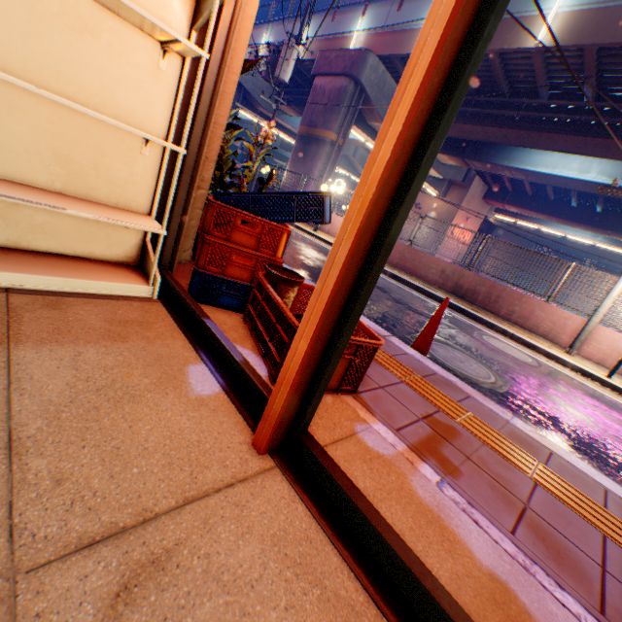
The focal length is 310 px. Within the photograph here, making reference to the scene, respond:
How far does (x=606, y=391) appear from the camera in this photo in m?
6.75

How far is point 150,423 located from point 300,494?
65cm

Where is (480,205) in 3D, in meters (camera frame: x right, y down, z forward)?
(17.38, -10.81, 31.88)

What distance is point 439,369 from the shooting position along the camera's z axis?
3178mm

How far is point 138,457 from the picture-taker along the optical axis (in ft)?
3.57

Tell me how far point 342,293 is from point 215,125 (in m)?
2.47

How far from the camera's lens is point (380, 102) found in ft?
59.7

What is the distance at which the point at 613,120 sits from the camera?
12383 millimetres

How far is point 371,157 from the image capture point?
3.20 ft

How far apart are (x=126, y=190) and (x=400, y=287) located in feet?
28.0

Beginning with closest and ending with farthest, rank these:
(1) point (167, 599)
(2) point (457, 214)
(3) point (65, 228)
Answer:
(1) point (167, 599)
(3) point (65, 228)
(2) point (457, 214)

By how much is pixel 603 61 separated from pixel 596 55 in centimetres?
38

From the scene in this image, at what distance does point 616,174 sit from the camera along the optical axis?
16.4 m

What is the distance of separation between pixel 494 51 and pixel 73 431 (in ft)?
59.3

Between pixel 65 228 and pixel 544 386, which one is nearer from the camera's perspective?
pixel 65 228

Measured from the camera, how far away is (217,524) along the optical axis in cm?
98

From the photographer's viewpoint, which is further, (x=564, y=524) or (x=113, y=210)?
(x=113, y=210)

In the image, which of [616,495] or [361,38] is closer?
[616,495]

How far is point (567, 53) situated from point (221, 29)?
1626 centimetres

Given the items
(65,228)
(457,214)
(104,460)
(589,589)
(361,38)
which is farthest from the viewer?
(457,214)

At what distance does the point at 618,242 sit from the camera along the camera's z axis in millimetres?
28188

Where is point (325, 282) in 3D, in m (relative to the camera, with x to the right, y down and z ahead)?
(0.05, -0.10, 1.09)

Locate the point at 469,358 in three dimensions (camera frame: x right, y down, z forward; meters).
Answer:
(2.52, 0.75, 4.94)
